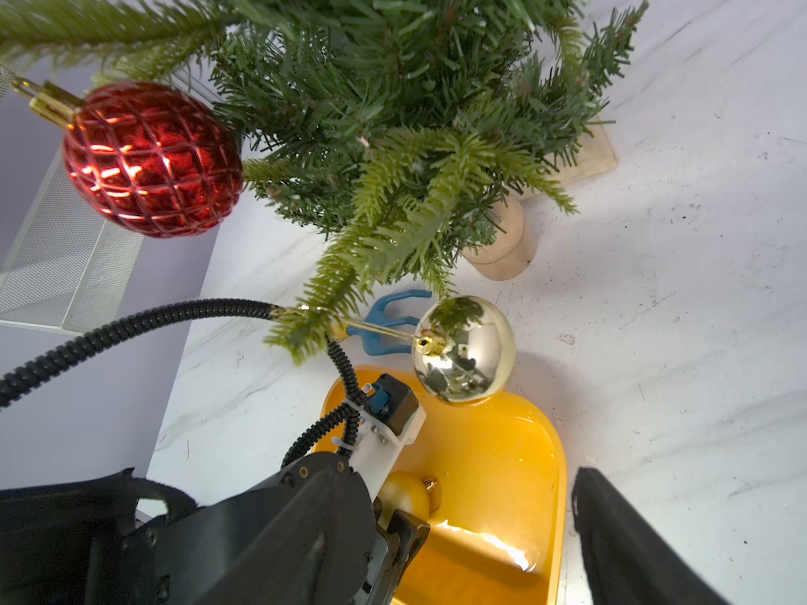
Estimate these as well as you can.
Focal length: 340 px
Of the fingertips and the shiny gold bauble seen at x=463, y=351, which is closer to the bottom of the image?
The fingertips are nearer the bottom of the image than the shiny gold bauble seen at x=463, y=351.
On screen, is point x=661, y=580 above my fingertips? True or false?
False.
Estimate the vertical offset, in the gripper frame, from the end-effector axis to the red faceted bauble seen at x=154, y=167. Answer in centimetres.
For the arm to point straight at the red faceted bauble seen at x=154, y=167, its up/down shift in the gripper's own frame is 7.1 centimetres up.
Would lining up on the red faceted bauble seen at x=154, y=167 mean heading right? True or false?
False
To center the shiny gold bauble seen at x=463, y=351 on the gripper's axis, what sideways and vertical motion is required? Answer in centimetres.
In the gripper frame, pointing the fingers straight at the shiny gold bauble seen at x=463, y=351 calls for a shift of 0.5 centimetres right and 2.2 centimetres down.
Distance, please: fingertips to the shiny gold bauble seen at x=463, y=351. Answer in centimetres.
The shiny gold bauble seen at x=463, y=351 is 9.6 centimetres away.
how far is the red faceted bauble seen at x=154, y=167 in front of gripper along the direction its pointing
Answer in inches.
2.9 inches in the pointing direction.
